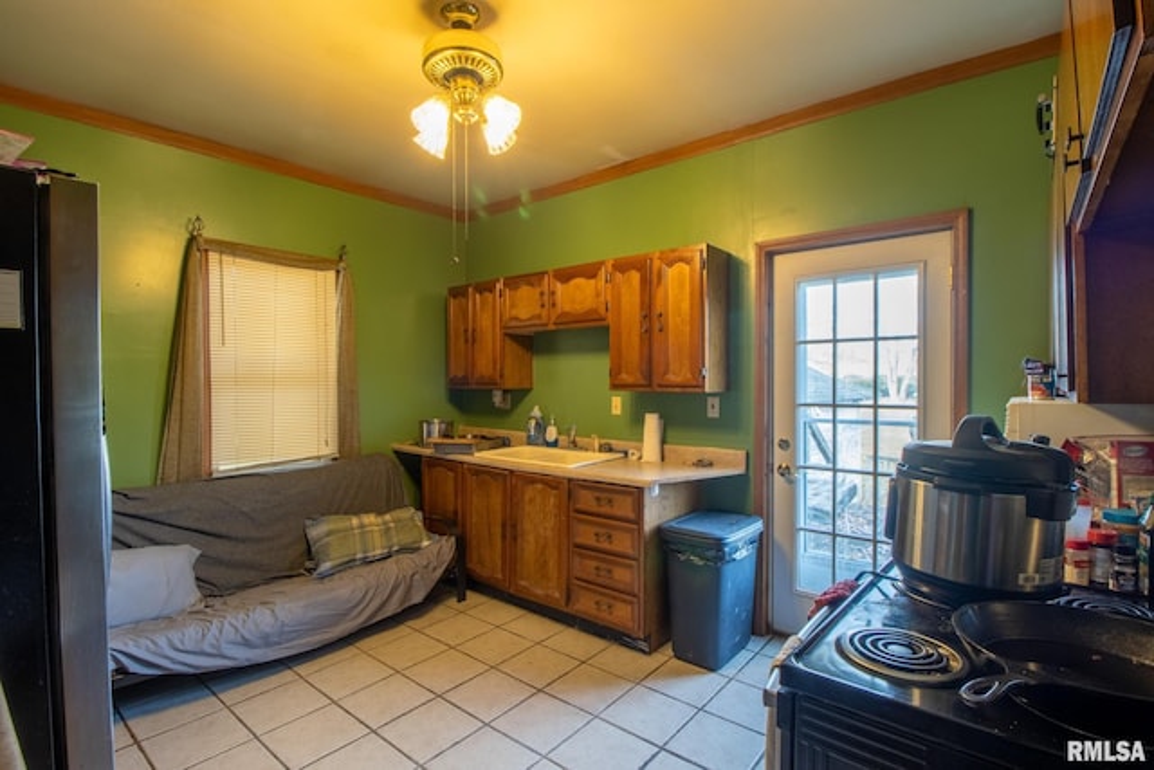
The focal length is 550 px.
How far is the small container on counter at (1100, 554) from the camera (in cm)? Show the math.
Edge pixels: (1102, 528), (1096, 585)
Physical span ≈ 14.0 cm
Span in the image = √((1102 − 1096)² + (585 − 528)²) = 57 px
Distance = focal length × physical span ÷ span in the image = 550 × 14.0 ÷ 57 = 135.1 cm
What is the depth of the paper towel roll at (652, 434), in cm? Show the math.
Edge pixels: (652, 412), (652, 463)
Physical span ≈ 30.7 cm
Span in the image = 463 − 412 = 51 px
Distance = focal length × physical span ÷ span in the image = 550 × 30.7 ÷ 51 = 331.1 cm
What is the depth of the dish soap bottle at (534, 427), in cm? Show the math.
Edge pixels: (535, 405), (535, 445)
Physical span ≈ 28.7 cm
Span in the image = 445 − 405 = 40 px
Distance = focal length × physical span ÷ span in the image = 550 × 28.7 ÷ 40 = 394.6 cm
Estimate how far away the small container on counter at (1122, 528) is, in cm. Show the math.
Edge pixels: (1129, 507), (1129, 545)
Physical span ≈ 9.2 cm
Span in the image = 545 − 507 = 38 px
Distance = focal length × physical span ÷ span in the image = 550 × 9.2 ÷ 38 = 133.2 cm
